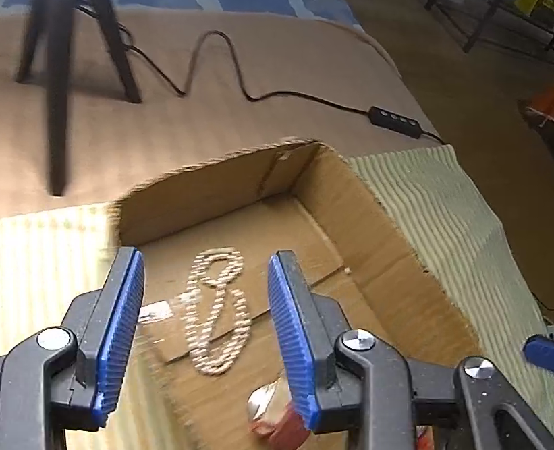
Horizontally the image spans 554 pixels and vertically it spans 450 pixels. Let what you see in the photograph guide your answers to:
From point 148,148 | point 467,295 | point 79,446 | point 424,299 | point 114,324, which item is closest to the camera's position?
point 114,324

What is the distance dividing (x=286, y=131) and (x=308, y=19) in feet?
0.819

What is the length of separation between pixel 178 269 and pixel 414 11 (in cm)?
183.7

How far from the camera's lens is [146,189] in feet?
0.739

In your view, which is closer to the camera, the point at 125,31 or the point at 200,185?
the point at 200,185

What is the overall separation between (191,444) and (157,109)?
277 mm

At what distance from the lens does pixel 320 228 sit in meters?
0.330

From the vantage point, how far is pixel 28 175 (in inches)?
10.67

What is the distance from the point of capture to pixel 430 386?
77mm

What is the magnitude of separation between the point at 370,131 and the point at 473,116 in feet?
3.491

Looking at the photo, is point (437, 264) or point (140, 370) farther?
point (437, 264)

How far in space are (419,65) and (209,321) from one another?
136.0 centimetres

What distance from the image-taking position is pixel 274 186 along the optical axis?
1.044 ft

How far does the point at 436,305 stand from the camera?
274 mm

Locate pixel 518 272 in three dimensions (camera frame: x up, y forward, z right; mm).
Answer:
(-65, 421, 280)

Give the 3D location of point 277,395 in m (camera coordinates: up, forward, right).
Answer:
(-0.109, 0.251, 0.004)

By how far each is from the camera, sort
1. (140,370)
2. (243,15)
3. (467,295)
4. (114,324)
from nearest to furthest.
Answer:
(114,324)
(140,370)
(467,295)
(243,15)

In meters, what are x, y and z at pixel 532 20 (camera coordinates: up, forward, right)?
(0.953, 1.674, 1.387)

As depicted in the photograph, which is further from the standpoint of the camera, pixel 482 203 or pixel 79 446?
pixel 482 203

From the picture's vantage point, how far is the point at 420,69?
132.9 cm

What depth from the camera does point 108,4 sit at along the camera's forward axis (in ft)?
0.801

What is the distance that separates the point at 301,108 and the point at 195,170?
210 millimetres

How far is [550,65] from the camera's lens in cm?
216.3
